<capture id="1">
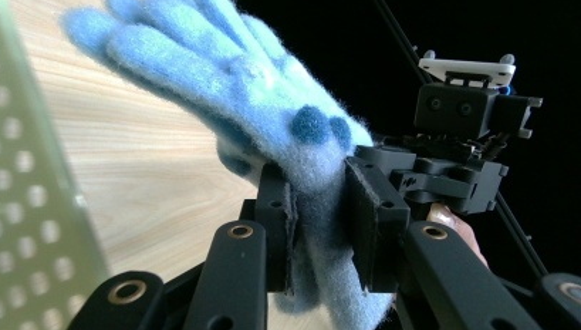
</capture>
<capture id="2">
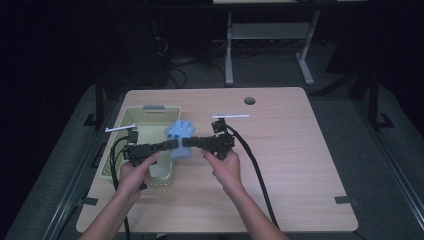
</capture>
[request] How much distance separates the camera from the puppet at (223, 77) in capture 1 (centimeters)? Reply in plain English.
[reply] 8.4 cm, roughly.
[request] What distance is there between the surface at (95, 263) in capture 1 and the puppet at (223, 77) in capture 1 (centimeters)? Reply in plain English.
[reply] Estimated: 8.5 cm.
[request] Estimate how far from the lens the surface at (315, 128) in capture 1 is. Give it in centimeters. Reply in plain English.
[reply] The depth is 8.6 cm.
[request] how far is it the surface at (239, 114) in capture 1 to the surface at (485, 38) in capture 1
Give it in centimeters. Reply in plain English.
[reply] Just about 130.5 cm.
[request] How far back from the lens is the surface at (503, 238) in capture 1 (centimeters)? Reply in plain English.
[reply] About 118.3 cm from the camera.
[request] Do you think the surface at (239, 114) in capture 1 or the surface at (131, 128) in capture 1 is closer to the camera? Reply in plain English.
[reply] The closer one is the surface at (239, 114) in capture 1.
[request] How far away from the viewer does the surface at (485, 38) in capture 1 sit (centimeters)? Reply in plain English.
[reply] Somewhere near 108.9 cm.
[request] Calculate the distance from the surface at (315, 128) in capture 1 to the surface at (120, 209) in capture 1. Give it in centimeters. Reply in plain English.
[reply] They're about 19.7 cm apart.
